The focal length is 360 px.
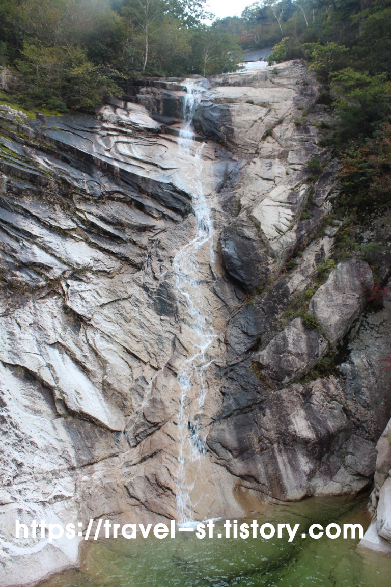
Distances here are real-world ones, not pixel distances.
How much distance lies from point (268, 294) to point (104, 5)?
20922 millimetres

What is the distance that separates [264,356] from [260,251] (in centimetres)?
441

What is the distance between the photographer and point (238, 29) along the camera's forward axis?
1681 inches

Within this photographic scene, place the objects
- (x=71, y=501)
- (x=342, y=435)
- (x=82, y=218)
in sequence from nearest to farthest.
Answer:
(x=71, y=501), (x=342, y=435), (x=82, y=218)

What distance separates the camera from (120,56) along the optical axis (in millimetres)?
22516

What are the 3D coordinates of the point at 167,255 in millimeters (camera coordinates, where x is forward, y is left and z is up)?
(15211, 1163, 1611)

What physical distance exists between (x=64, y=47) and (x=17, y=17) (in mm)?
3315

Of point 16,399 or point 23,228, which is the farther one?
point 23,228

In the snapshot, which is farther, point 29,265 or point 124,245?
point 124,245

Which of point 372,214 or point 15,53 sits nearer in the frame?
point 372,214

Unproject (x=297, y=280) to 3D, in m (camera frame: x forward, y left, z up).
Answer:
(14.37, -4.02, 0.51)

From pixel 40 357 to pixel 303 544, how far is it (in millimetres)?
8753

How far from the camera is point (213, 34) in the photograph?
26875mm

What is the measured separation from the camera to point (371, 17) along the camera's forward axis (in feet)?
59.3

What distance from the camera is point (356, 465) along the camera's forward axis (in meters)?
11.2

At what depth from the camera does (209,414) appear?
12.2 m

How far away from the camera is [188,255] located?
15.5 meters

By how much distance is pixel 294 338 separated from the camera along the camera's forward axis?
1251 cm

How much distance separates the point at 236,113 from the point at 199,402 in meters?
16.3

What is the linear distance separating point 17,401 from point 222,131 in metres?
16.9

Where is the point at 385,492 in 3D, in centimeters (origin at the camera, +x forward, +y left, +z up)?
(900, -471, -494)

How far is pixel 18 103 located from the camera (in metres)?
17.4

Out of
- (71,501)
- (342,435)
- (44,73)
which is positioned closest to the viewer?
(71,501)
